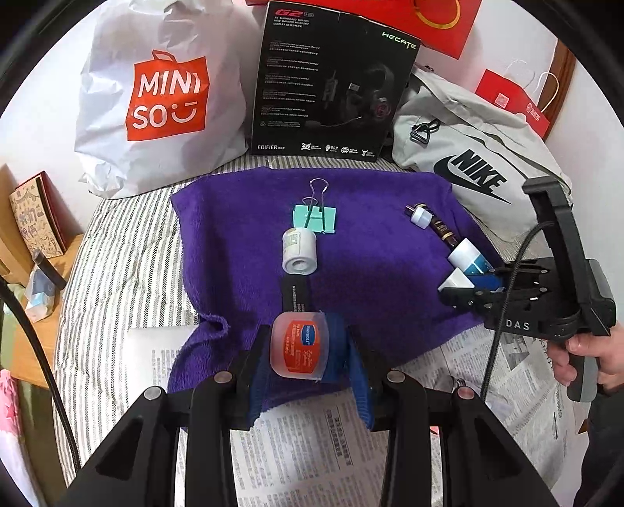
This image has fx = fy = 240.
narrower than 6.5 cm, the small petroleum jelly jar? Write 1 for yes and 0 for no. 1
ok so the white Miniso bag at 161,117 and the small petroleum jelly jar, which one is further away from the camera in this shot
Reply in plain English. The white Miniso bag is further away.
What's the range from the camera to the black headset box? Reply in plain English. 22.9 cm from the camera.
